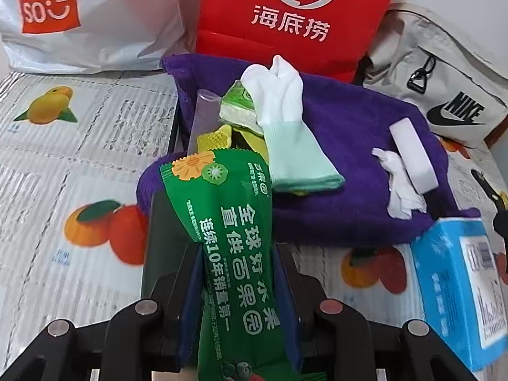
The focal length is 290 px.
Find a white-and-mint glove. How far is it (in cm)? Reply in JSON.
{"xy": [285, 123], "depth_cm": 24.7}
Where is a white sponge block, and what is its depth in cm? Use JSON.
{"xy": [411, 151], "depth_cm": 29.2}
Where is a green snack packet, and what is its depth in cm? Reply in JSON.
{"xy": [237, 266], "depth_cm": 12.0}
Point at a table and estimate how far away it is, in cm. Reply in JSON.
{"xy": [4, 180], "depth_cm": 22.2}
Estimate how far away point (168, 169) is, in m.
0.14
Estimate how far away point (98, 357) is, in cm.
6.2
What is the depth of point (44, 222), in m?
0.21
